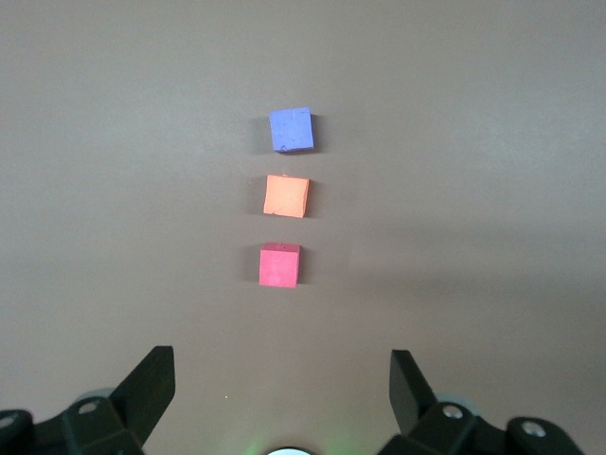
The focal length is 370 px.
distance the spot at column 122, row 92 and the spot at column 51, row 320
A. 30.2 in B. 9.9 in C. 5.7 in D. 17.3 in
D
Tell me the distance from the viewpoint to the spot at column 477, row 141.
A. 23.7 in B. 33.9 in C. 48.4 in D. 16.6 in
A
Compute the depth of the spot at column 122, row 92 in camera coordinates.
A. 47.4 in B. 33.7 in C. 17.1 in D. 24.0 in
D
